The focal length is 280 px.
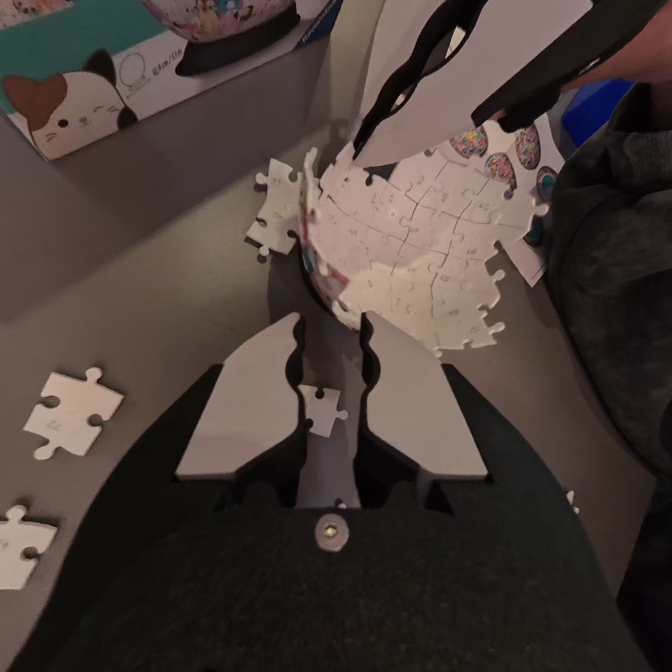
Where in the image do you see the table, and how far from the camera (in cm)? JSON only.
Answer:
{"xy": [145, 276], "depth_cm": 14.1}

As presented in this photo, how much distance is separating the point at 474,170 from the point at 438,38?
62 mm

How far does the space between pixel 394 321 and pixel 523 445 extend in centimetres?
10.8

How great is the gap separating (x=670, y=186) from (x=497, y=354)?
146mm

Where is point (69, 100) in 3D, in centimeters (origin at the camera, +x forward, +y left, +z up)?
(11.2, 10.6, 9.3)

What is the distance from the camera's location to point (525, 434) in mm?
244

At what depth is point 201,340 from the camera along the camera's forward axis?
149mm

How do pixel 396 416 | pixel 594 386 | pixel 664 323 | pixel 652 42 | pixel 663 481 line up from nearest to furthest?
pixel 396 416 → pixel 652 42 → pixel 664 323 → pixel 594 386 → pixel 663 481

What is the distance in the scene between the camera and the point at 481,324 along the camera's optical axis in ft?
0.550

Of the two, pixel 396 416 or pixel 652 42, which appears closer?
pixel 396 416

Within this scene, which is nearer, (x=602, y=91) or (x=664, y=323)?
(x=664, y=323)

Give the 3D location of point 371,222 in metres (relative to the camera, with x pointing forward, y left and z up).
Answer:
(0.168, -0.021, 0.068)

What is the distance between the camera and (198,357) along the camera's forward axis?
0.485 ft

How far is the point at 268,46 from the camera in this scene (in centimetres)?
16.2

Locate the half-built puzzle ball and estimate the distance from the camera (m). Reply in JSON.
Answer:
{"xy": [411, 247], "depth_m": 0.176}

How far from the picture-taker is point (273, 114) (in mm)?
173

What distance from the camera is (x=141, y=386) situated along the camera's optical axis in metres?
0.137

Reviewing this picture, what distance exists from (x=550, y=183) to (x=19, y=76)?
1.236ft

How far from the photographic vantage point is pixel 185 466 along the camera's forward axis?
63 millimetres
